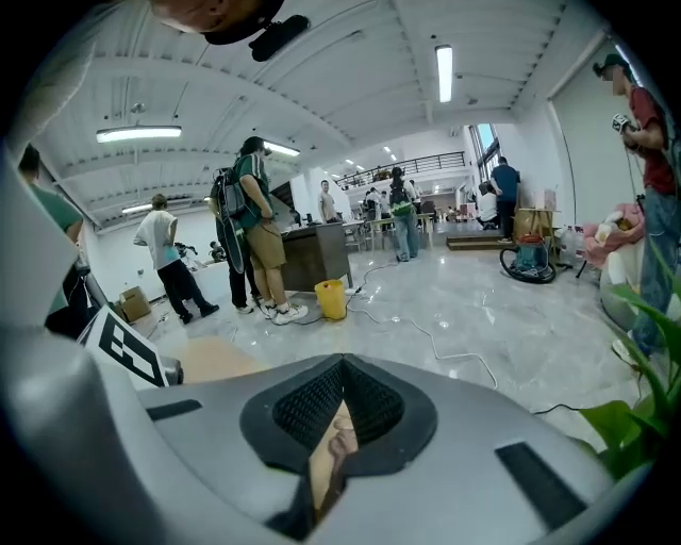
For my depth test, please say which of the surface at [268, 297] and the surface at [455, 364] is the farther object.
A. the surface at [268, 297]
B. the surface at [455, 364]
A
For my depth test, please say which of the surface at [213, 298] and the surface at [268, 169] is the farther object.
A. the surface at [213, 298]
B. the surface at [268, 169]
B
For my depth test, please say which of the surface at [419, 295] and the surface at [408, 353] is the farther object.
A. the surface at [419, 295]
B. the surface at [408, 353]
A
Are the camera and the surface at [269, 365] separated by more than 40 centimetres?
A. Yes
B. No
A
